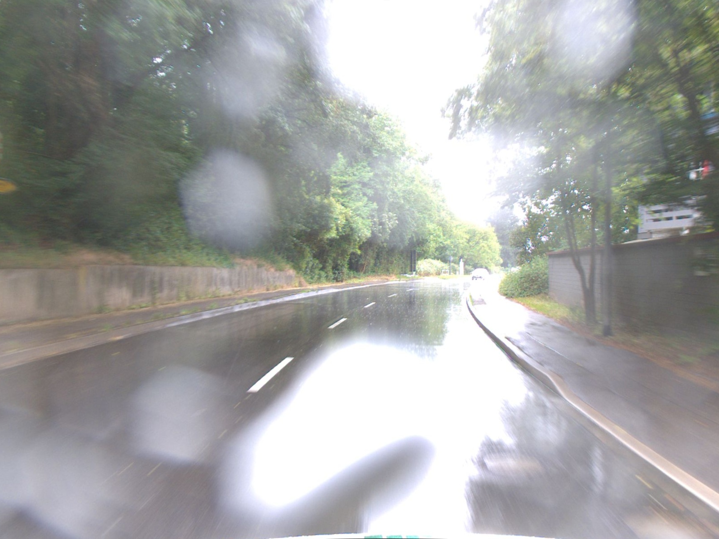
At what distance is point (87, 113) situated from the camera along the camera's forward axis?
18.2m

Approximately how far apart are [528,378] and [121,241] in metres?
13.8

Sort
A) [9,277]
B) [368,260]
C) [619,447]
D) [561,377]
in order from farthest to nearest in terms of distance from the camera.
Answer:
[368,260] → [9,277] → [561,377] → [619,447]

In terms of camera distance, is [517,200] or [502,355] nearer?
[502,355]

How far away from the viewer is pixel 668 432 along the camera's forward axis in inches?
259

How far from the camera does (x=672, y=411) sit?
750 centimetres

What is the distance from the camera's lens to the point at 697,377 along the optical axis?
9.24m

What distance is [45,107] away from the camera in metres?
20.8

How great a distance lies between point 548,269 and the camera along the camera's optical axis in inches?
1168

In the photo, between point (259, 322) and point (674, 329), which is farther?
point (259, 322)

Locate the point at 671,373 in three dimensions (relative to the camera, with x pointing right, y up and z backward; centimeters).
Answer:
(417, -132, -957)

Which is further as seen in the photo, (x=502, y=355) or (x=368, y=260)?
(x=368, y=260)

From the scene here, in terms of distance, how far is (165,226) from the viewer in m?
25.5

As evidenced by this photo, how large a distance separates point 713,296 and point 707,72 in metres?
3.32

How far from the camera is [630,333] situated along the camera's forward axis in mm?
14341

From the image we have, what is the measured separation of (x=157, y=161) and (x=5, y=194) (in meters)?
5.58

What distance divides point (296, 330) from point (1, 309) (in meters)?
29.6

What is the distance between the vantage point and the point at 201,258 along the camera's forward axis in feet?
87.1

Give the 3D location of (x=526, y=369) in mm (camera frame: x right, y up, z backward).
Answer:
(2612, -1502, -11292)

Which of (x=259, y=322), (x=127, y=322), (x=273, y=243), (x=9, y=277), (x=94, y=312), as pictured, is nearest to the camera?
(x=9, y=277)

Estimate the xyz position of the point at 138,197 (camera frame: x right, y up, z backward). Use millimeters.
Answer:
(-6400, 1987, -21240)

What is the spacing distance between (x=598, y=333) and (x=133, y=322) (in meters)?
9.86

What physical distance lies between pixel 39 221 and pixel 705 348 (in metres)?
15.4
